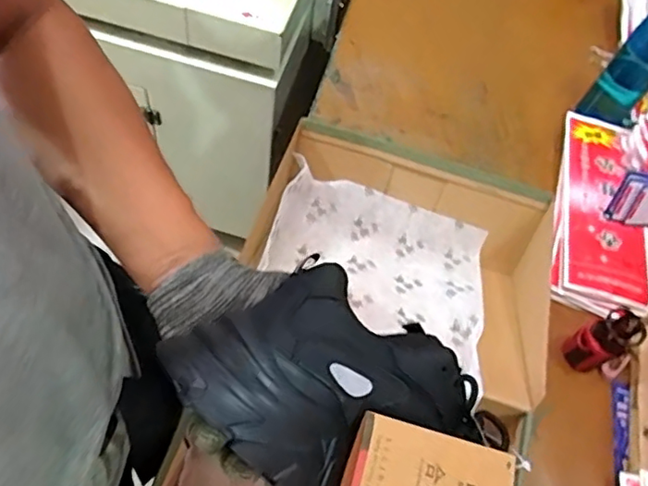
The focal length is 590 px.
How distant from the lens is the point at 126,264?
412mm

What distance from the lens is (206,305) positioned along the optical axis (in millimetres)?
394

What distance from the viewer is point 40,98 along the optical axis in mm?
392

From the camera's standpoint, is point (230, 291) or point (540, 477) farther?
point (540, 477)

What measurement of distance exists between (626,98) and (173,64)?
0.75 metres

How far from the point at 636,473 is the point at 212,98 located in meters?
0.86

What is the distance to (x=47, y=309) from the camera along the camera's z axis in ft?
0.98

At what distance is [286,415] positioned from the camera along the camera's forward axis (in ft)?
1.03

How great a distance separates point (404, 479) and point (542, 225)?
0.52 meters

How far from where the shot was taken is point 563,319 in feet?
2.61

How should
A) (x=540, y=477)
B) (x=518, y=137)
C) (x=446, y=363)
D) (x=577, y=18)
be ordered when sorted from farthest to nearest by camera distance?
(x=577, y=18), (x=518, y=137), (x=540, y=477), (x=446, y=363)

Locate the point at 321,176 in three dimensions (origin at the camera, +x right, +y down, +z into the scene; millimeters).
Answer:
(-4, -90, 801)

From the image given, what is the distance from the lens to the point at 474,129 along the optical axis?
3.107 feet

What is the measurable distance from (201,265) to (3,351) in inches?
5.87

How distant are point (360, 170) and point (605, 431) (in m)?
0.43

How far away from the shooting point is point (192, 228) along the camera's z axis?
417 mm

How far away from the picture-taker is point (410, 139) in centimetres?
90.5

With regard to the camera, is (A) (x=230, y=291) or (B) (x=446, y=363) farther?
(A) (x=230, y=291)

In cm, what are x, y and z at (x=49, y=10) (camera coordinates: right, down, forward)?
(-18.7, -15.8, 38.9)

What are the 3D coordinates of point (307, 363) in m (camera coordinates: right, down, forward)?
(-0.009, 0.067, 0.328)

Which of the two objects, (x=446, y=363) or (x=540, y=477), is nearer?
(x=446, y=363)

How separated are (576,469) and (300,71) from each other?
87.6cm

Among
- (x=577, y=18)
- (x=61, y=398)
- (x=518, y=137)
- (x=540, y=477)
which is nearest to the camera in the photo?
(x=61, y=398)
